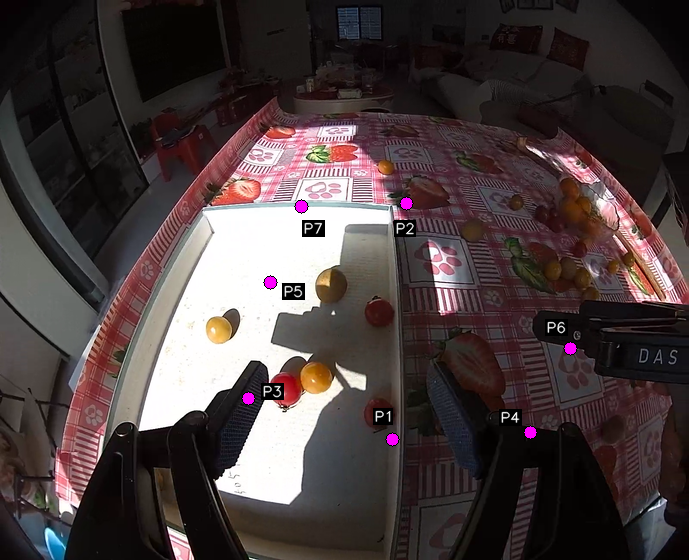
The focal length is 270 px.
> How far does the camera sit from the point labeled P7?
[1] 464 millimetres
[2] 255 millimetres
2
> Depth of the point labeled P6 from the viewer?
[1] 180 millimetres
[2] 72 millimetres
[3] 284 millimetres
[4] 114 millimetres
1
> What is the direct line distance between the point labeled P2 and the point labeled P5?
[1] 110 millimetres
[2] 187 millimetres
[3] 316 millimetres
2
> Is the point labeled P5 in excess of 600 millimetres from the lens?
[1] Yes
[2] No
2
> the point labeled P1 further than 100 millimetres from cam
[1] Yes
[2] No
1
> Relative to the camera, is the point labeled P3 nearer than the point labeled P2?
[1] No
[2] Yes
2
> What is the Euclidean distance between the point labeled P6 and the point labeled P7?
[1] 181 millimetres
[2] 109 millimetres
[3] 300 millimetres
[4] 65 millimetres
3
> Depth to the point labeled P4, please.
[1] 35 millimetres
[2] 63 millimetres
2
